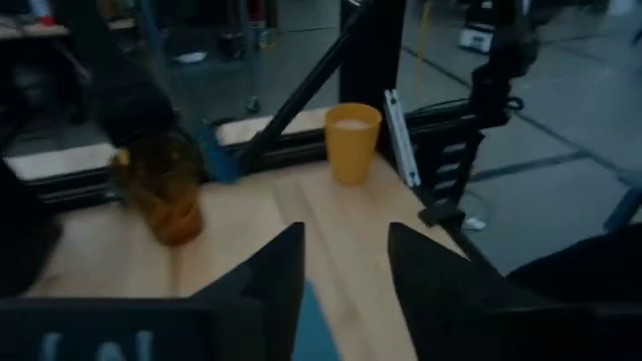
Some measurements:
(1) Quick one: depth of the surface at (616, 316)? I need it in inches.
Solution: About 1.4 in.
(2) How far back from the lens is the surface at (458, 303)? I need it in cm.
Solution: Approximately 6.4 cm.
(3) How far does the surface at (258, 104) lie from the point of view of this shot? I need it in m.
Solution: 2.538 m, roughly.
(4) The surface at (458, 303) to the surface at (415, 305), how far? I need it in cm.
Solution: I get 2.2 cm.
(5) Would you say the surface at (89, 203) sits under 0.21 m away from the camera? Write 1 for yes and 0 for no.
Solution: 0
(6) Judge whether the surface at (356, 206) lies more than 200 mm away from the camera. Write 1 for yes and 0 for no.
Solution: 1
